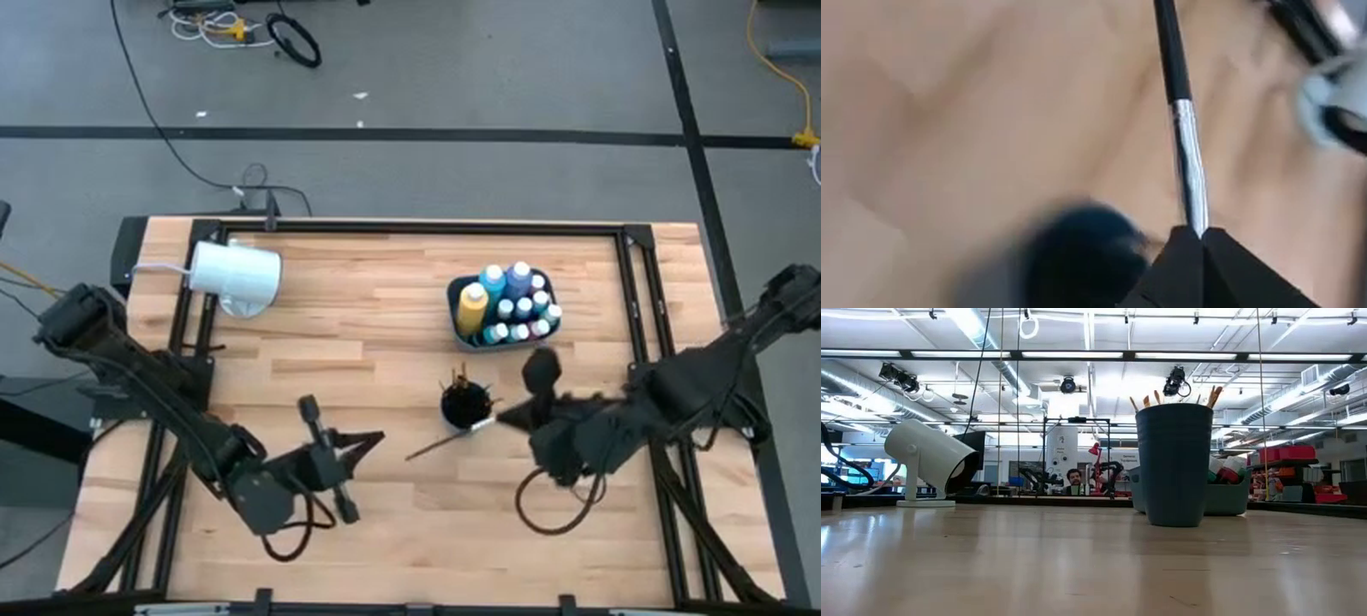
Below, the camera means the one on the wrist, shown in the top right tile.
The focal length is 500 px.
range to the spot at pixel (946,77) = 368 mm
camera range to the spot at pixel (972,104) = 373 mm
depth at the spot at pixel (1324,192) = 617 mm
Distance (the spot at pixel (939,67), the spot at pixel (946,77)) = 9 mm
